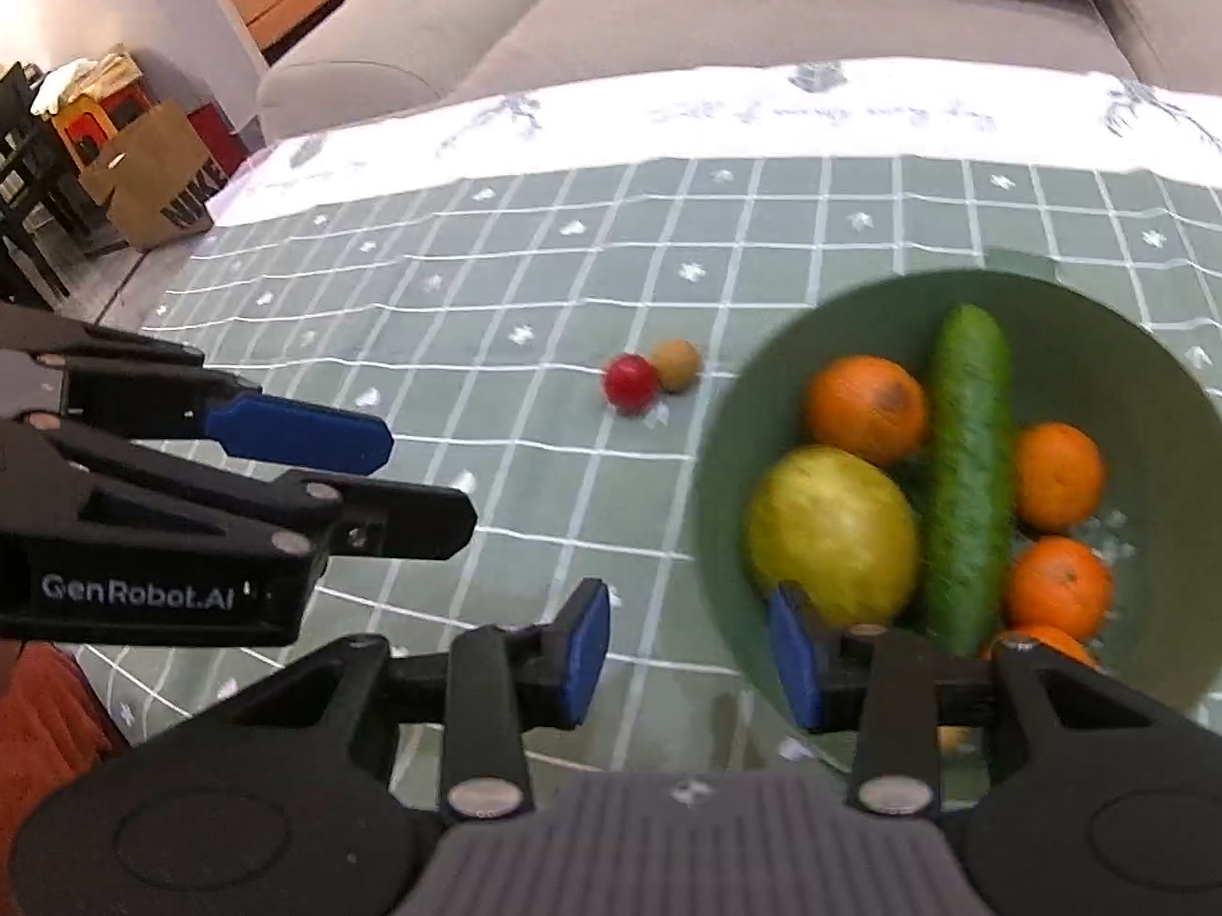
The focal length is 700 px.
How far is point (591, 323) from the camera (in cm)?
39.5
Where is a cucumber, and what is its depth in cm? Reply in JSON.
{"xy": [968, 483], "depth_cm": 24.0}
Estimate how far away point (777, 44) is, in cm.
56.3
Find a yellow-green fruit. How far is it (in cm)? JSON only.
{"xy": [832, 528], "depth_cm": 22.7}
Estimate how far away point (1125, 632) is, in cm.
22.9
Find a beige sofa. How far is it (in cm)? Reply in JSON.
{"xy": [795, 17], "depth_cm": 58.3}
